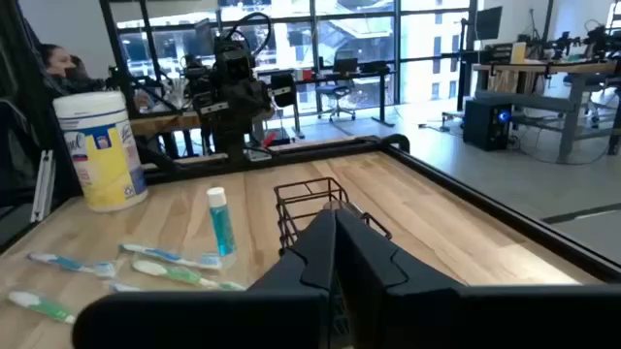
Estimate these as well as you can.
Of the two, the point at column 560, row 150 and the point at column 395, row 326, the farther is the point at column 560, row 150.
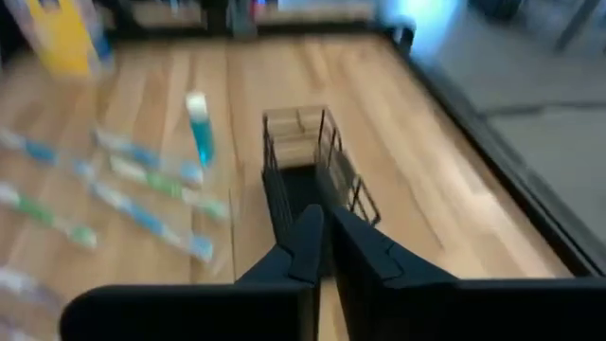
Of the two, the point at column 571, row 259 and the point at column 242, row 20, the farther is the point at column 242, row 20.
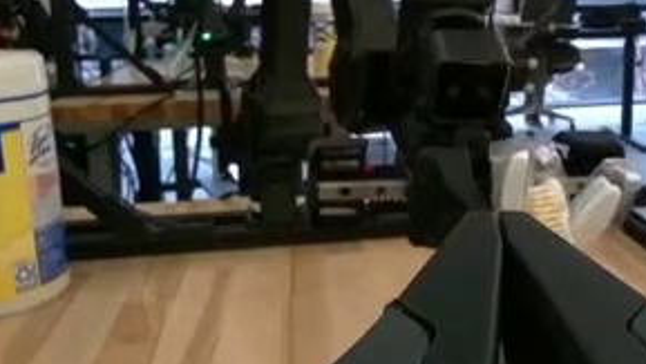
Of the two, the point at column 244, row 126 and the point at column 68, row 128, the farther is the point at column 68, row 128.
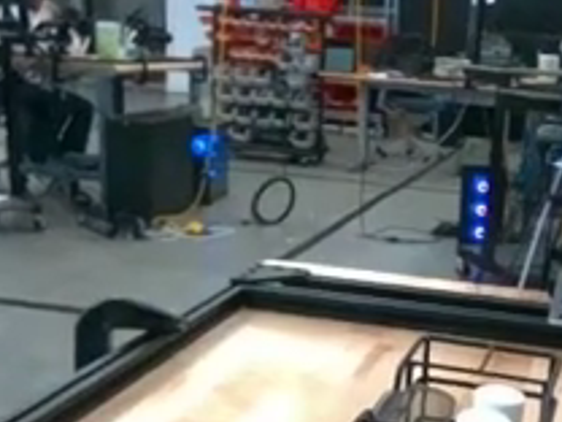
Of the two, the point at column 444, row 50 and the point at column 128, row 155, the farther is the point at column 444, row 50.
